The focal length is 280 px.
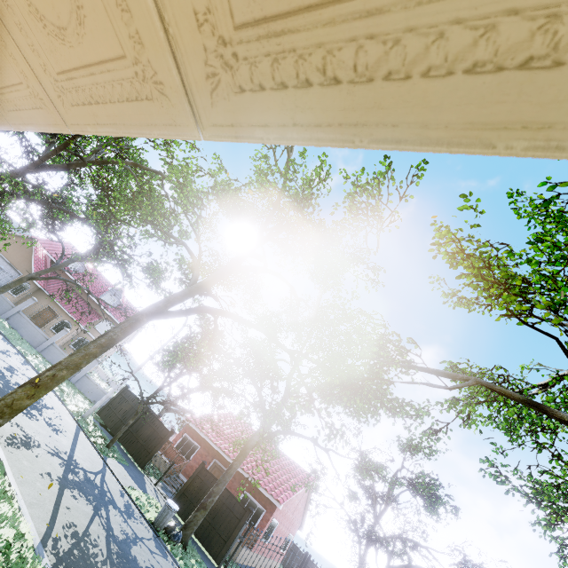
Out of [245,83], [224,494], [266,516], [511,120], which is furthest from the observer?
[266,516]

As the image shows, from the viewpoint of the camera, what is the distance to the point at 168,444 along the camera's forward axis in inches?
917

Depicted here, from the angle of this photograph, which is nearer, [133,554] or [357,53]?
[357,53]

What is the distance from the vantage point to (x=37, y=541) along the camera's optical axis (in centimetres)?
596

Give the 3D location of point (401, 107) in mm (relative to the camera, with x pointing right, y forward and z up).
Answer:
(202, 488, 303)

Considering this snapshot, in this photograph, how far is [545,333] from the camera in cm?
516

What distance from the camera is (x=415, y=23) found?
412mm

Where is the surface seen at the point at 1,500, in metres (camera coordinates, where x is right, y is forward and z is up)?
(-5.86, 5.88, -4.48)

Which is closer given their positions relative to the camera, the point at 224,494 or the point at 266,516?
the point at 224,494

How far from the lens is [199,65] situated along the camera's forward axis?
0.68 meters

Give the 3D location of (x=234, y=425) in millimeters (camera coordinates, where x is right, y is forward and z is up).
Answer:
(-4629, 26688, -13302)

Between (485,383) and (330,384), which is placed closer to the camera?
(485,383)

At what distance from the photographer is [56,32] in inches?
37.1

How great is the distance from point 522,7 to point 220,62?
0.55 meters

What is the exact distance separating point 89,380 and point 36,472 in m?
18.7

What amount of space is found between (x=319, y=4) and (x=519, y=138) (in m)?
0.38

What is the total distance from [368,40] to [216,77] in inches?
15.1

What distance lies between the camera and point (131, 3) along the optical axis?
69 centimetres

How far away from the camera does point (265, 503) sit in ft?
63.8

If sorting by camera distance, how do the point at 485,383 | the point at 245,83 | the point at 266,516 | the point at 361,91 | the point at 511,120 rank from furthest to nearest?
the point at 266,516
the point at 485,383
the point at 245,83
the point at 361,91
the point at 511,120

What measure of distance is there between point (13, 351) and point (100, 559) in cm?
1593

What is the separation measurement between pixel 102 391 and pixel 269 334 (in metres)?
21.7

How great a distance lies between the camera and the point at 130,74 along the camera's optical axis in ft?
2.80
